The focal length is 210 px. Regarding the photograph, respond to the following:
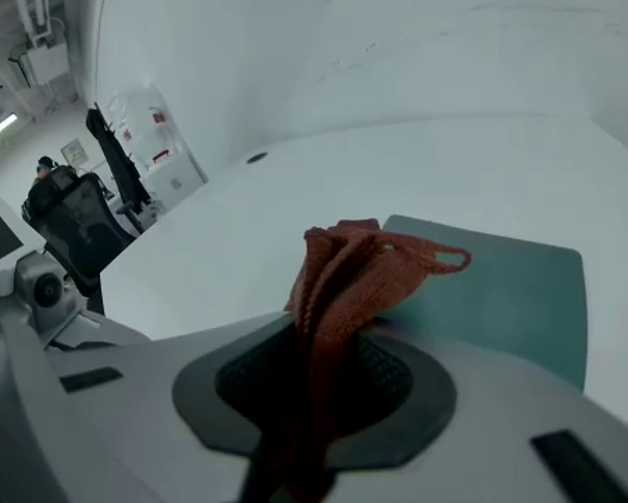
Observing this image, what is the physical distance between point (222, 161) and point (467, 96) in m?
1.003

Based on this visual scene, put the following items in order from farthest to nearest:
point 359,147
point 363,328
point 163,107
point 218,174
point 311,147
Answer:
1. point 163,107
2. point 218,174
3. point 311,147
4. point 359,147
5. point 363,328

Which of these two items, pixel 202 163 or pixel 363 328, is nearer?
pixel 363 328

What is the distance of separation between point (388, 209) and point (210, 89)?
0.852 meters

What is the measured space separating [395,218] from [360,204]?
0.070 meters

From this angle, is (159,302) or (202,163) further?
(202,163)

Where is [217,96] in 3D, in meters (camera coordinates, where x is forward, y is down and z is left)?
(0.626, -0.572, 0.382)

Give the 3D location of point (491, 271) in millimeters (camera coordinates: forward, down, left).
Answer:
(106, 17, -108)

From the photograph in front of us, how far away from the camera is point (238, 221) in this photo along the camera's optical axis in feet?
1.013

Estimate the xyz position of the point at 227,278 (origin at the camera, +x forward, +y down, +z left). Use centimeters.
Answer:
(22.3, 3.1, 9.3)

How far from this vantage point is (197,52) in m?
0.504

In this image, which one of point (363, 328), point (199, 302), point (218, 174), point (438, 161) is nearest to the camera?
point (363, 328)

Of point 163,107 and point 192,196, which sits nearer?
point 192,196

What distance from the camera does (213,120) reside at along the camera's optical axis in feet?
2.422

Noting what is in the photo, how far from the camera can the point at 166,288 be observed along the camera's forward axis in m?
0.250

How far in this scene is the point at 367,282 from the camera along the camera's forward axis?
89 mm

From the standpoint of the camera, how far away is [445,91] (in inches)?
11.48

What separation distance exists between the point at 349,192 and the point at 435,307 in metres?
0.185

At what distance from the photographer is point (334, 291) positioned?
0.301 ft

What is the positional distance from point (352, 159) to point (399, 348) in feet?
1.056

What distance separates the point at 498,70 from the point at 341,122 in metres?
0.373

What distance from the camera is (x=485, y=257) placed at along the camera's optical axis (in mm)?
113

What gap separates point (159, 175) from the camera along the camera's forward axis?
1.002 metres
